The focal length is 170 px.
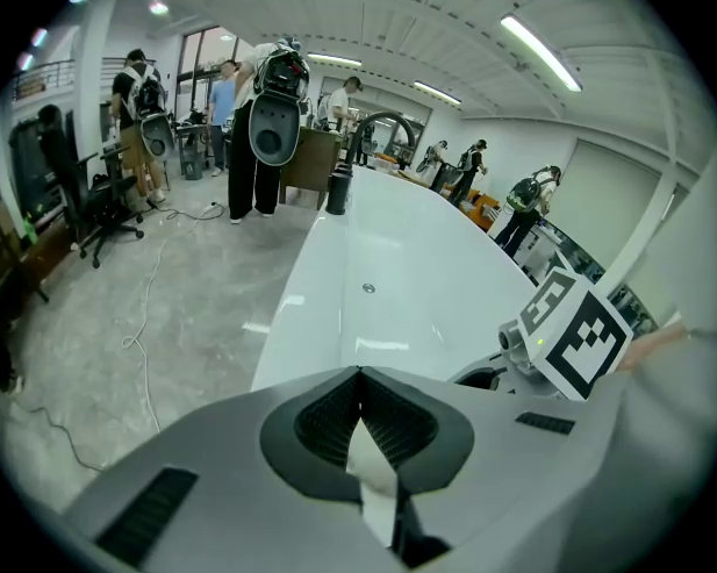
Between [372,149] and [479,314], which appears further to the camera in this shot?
[372,149]

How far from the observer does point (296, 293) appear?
20.3 centimetres

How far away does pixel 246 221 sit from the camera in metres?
1.246

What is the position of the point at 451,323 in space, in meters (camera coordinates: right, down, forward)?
(0.428, 0.173, 0.747)

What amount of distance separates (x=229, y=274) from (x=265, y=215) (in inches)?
28.45

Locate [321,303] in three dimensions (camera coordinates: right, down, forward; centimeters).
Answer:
(-4.4, 2.1, 20.2)

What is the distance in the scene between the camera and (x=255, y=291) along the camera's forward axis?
85.2 cm

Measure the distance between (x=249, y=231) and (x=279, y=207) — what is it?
49.4 cm

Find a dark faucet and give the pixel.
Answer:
[408,128]

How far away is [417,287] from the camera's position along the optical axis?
0.982 meters

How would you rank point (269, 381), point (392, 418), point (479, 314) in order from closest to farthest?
point (392, 418) → point (269, 381) → point (479, 314)

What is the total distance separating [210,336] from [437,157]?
557.5 cm

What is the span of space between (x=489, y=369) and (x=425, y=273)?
91.9 cm

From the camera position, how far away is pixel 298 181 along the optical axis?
4.719 ft

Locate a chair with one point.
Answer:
(101,206)

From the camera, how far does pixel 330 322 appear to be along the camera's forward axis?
189 millimetres

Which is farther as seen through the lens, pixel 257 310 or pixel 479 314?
pixel 257 310

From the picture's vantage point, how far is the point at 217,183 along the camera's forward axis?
1.655 meters

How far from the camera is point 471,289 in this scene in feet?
2.287
